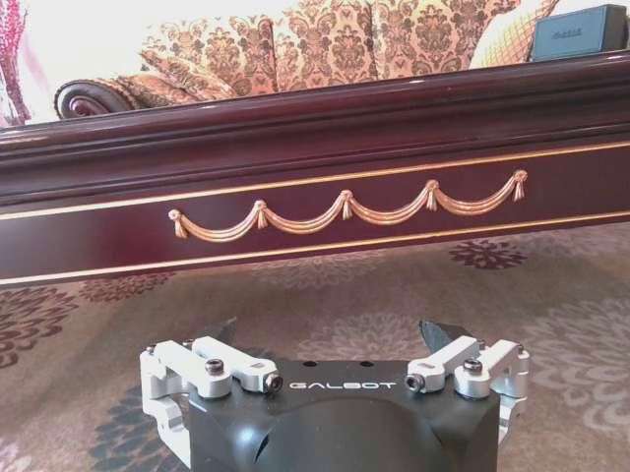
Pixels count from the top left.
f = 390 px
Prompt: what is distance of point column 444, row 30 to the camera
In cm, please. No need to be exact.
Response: around 186 cm

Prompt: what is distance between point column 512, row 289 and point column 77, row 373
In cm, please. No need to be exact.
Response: around 98 cm

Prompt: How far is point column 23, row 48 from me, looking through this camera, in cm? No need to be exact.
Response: around 217 cm

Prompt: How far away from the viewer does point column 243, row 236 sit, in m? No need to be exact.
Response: around 0.48 m

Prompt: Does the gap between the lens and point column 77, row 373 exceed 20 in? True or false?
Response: true

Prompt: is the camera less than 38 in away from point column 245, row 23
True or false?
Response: false

